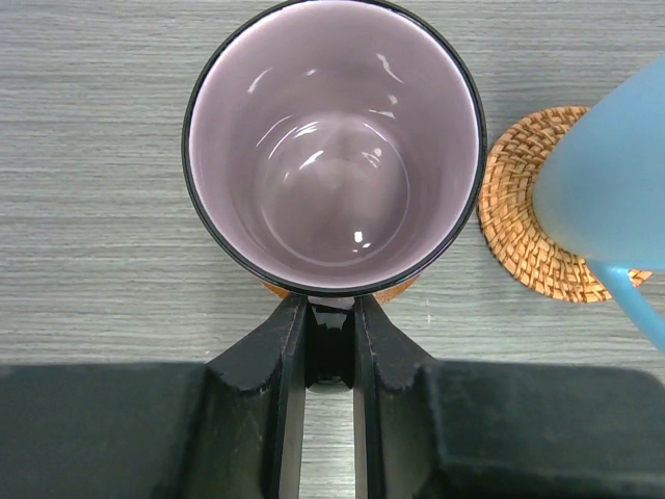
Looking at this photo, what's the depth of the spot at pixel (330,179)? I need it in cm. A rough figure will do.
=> Approx. 16 cm
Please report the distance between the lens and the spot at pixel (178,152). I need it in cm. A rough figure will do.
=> Approx. 22 cm
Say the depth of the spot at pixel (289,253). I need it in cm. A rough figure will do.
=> Approx. 15 cm
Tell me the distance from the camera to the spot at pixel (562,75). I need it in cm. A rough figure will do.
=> Approx. 23 cm
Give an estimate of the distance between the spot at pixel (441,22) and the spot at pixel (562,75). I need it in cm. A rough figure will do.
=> Approx. 7 cm
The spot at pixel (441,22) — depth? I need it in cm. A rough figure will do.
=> Approx. 23 cm
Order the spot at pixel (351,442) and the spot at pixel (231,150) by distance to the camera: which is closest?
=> The spot at pixel (231,150)
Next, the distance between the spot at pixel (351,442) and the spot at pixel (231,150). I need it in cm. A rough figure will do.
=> Approx. 16 cm
